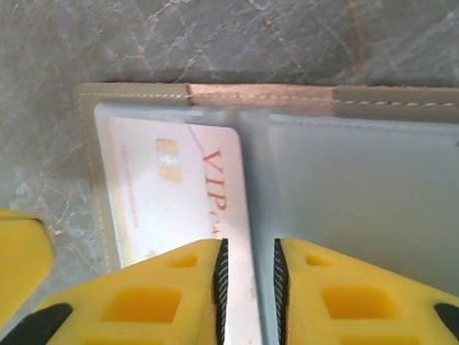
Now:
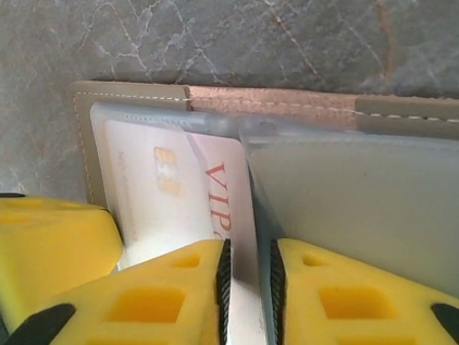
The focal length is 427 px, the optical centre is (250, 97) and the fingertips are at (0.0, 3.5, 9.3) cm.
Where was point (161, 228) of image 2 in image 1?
[162, 212]
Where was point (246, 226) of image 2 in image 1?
[240, 205]
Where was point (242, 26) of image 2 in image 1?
[237, 28]
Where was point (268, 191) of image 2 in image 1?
[261, 172]
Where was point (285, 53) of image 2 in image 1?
[274, 51]
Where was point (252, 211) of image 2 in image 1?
[246, 191]
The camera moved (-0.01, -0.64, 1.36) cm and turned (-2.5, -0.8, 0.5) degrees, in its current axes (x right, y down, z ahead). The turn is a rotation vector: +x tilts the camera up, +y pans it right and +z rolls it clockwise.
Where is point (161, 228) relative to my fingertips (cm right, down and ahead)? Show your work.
Same point in image 1: (162, 212)
Lens distortion: small
Without the rotation = (162, 212) rotated by (2.5, 0.8, -0.5) degrees = (170, 193)
Shift in y = 193 - 228 = -35 px
Pixels from centre = 193 - 97 = 96 px
Depth = (focal length * move down - pixels from centre * move ahead) / shift = (427 * (-0.64) - 96 * 1.36) / (-35) = (-273.28 - 130.56) / (-35) = -403.84 / (-35) = 11.5 cm
Right of the camera = (x - centre x) * depth / focal length = (161 - 250) * 11.5 / 427 = -2.4 cm
Down from the camera = (y - centre y) * depth / focal length = (228 - 97) * 11.5 / 427 = 3.5 cm
Offset = (right, down, depth) - fingertips = (-2.4, 3.5, 11.5) - (0.0, 3.5, 9.3) = (-2.4, 0.0, 2.2) cm
Would closing now pinch that exact spot? no
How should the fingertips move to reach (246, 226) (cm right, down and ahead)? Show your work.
Same point in image 1: (240, 205)
Lens distortion: small
Without the rotation = (240, 205) rotated by (2.5, 0.8, -0.5) degrees = (247, 185)
Shift in y = 185 - 226 = -41 px
Pixels from centre = 185 - 97 = 88 px
Depth = (focal length * move down - pixels from centre * move ahead) / shift = (427 * (-0.64) - 88 * 1.36) / (-41) = (-273.28 - 119.68) / (-41) = -392.96 / (-41) = 9.6 cm
Right of the camera = (x - centre x) * depth / focal length = (246 - 250) * 9.6 / 427 = -0.1 cm
Down from the camera = (y - centre y) * depth / focal length = (226 - 97) * 9.6 / 427 = 2.9 cm
Offset = (right, down, depth) - fingertips = (-0.1, 2.9, 9.6) - (0.0, 3.5, 9.3) = (-0.1, -0.6, 0.3) cm
Would closing now pinch that exact spot? yes
